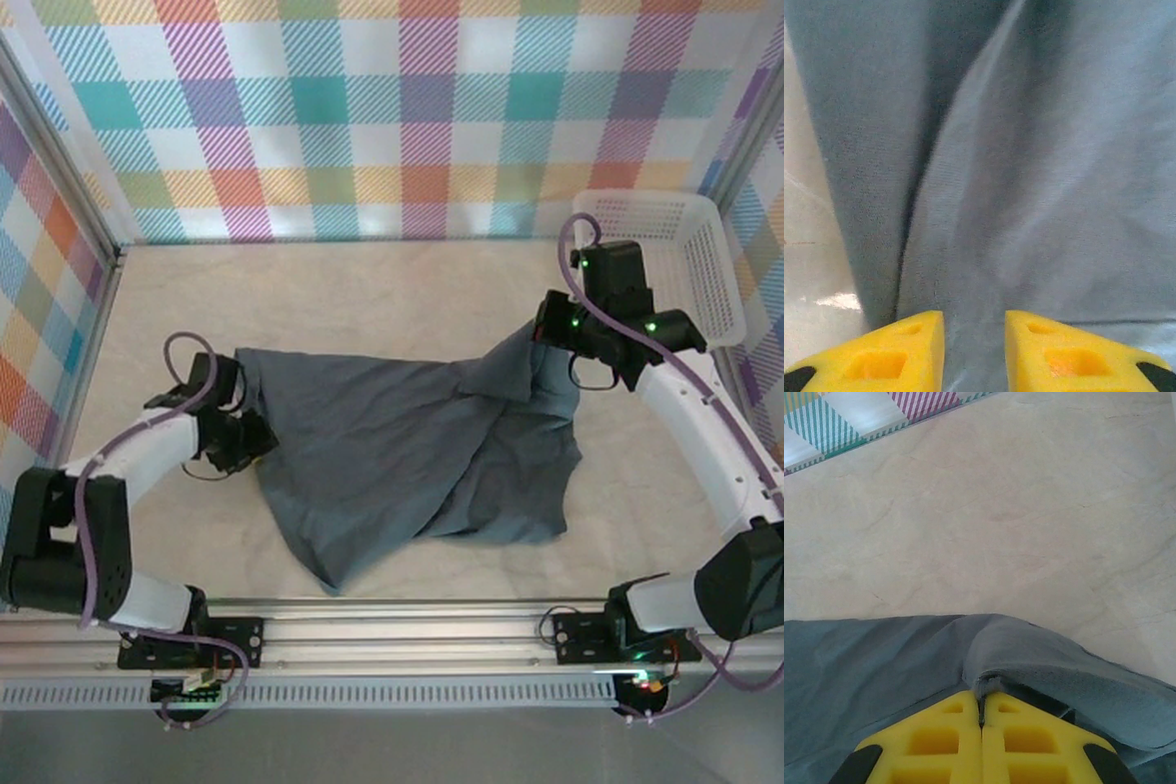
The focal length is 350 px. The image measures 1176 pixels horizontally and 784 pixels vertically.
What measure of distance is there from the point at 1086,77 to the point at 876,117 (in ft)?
0.201

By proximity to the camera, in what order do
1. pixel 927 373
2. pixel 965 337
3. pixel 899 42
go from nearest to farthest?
pixel 927 373, pixel 899 42, pixel 965 337

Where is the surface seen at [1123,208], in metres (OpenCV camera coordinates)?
(0.050, 0.004, 0.122)

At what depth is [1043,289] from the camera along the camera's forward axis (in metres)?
0.121

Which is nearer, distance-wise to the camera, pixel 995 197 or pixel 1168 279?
pixel 995 197

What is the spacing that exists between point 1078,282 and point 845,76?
0.324 feet

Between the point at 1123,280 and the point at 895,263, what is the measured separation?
8.2 centimetres

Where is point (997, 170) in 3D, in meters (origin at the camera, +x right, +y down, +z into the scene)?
(0.005, -0.008, 0.105)

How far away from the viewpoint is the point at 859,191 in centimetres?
9.4

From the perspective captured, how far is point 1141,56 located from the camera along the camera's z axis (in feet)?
0.357

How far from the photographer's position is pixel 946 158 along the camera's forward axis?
99 millimetres

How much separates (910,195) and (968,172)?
18 millimetres

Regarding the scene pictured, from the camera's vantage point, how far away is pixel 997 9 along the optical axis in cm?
9.2

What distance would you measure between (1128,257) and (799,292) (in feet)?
0.360

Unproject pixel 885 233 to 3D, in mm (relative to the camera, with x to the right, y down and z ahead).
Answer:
(-27, 11, 99)

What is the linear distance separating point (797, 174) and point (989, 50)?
0.062 meters

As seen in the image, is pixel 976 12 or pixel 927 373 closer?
pixel 927 373

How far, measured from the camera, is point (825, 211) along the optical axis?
96 millimetres

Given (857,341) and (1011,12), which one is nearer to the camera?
(857,341)

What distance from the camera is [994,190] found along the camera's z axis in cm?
10.7

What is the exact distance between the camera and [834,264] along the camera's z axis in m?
0.101

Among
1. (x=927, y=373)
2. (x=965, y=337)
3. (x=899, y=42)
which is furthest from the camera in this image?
(x=965, y=337)

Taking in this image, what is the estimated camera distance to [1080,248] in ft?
0.398
